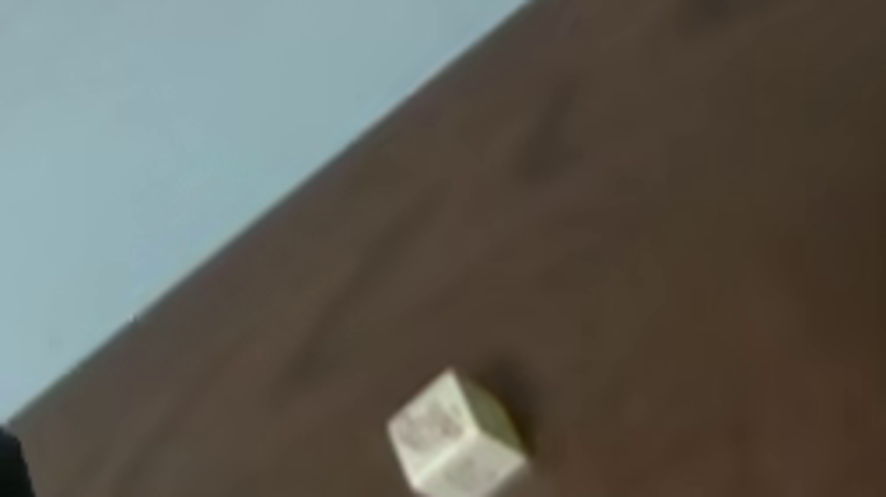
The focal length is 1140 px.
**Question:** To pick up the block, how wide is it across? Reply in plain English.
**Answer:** I'd put it at 38 millimeters.

